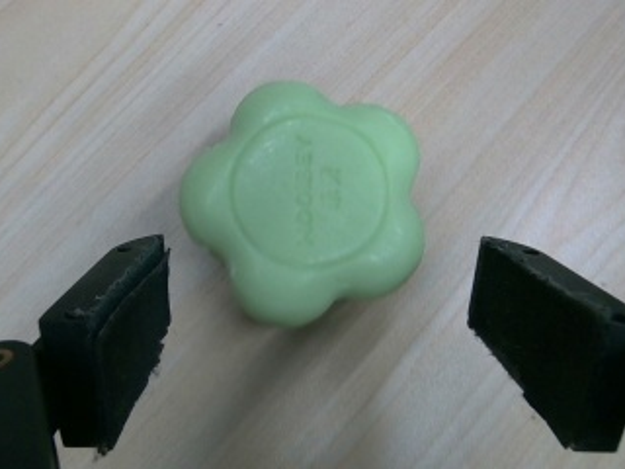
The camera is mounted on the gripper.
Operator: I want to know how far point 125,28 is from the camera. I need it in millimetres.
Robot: About 143 millimetres.
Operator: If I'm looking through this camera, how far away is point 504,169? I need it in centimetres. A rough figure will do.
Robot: About 15 centimetres.
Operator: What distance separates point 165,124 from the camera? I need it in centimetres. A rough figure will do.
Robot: About 14 centimetres.
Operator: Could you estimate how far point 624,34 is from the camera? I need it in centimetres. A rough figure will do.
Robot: About 16 centimetres.
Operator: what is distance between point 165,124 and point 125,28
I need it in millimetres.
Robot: About 39 millimetres.
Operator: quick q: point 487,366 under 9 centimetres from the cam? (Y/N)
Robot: N.
